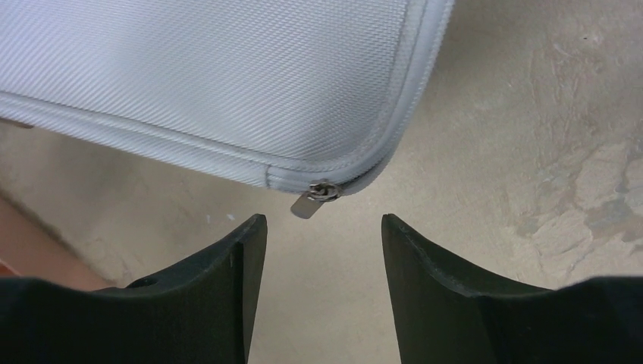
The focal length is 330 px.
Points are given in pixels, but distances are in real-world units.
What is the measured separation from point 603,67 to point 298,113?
166 mm

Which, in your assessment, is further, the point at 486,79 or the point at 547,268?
the point at 547,268

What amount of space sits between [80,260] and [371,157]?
0.36 metres

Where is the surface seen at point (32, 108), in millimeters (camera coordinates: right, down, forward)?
(-139, -38, 153)

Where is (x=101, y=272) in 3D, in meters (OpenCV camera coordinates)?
(-0.235, 0.088, 0.339)

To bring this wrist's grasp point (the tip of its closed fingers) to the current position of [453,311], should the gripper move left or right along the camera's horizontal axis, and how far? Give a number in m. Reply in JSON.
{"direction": "right", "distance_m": 0.027}

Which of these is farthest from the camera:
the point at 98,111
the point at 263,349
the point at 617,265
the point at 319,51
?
the point at 263,349

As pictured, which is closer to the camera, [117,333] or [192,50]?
[117,333]

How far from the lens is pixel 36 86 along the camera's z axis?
14.6cm

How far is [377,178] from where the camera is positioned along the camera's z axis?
0.742 feet

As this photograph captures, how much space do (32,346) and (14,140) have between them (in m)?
0.34

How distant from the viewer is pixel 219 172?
0.477 feet

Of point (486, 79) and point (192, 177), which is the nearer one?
point (486, 79)

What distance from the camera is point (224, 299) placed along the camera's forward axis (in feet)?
0.28

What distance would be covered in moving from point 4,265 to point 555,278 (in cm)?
46.0

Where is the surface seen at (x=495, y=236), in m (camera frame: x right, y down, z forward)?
(0.117, 0.034, 0.228)

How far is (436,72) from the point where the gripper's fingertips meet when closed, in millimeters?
110

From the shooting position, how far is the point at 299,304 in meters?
0.30

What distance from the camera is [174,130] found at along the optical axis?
5.59 inches

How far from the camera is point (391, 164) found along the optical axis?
21.9 centimetres

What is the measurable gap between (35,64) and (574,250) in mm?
319

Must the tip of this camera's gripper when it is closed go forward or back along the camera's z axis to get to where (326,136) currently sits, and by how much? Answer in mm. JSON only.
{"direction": "back", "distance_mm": 27}

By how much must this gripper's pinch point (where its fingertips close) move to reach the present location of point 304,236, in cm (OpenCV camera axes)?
(-1.7, 2.3, 11.2)

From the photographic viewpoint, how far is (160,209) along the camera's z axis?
281 mm

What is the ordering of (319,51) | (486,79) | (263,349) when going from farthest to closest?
(263,349) > (486,79) > (319,51)

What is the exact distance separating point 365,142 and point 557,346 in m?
0.09

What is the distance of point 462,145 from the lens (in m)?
0.20
